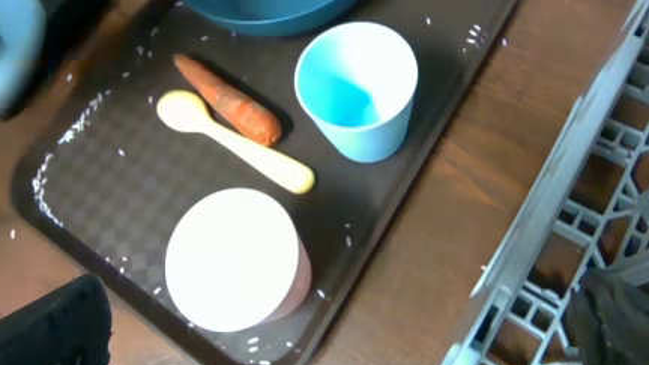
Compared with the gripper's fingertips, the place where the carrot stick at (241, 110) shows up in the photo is higher.
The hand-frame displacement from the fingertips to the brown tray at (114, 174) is 17.9cm to the left, 12.3cm down and 27.6cm forward.
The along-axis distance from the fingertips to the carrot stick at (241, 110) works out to 27.5cm.
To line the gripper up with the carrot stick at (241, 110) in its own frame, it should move 7.1cm to the left and 6.6cm down.
